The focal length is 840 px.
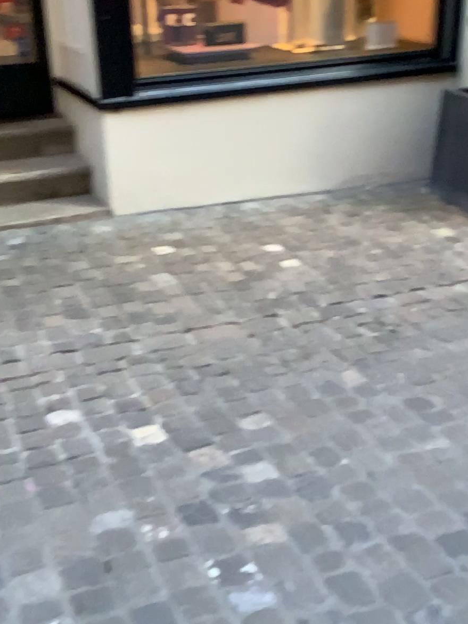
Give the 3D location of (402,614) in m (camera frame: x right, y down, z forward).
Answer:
(0.35, 0.62, 1.75)

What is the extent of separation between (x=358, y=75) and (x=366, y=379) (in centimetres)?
240

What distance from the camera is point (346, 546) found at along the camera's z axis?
1969mm

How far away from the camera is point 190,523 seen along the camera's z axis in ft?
6.75

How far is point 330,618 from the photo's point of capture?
174cm

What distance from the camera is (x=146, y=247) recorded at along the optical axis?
13.2 feet

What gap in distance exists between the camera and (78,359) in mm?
3012

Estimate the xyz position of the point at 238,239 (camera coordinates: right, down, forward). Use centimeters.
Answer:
(2, -36, 417)

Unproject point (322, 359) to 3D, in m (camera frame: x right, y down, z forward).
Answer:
(0.31, 0.17, 2.98)

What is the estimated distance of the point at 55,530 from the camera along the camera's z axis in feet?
6.69

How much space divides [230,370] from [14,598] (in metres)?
1.25

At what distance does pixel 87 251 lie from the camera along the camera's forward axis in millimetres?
3965

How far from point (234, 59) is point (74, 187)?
117 centimetres

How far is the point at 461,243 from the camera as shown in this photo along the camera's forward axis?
4.19m

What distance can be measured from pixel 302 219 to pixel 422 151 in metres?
1.00

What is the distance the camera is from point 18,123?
4.75 m

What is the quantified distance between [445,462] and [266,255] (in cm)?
187
